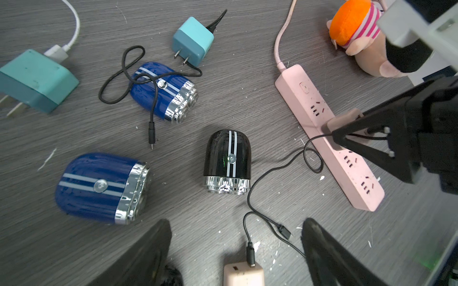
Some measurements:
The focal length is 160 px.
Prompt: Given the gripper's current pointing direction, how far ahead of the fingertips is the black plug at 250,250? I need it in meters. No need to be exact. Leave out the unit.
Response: 0.05

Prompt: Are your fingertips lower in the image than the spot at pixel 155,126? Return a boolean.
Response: true

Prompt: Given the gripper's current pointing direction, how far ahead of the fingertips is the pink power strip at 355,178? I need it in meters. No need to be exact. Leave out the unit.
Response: 0.12

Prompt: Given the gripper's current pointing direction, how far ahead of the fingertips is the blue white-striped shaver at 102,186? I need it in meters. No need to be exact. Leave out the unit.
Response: 0.04

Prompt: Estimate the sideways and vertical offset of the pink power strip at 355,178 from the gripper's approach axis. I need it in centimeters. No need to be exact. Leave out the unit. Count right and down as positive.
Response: [18, 7]

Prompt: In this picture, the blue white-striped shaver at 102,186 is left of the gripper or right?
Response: left

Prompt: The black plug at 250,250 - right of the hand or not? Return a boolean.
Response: true

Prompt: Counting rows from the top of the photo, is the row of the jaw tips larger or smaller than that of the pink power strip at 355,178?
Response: larger

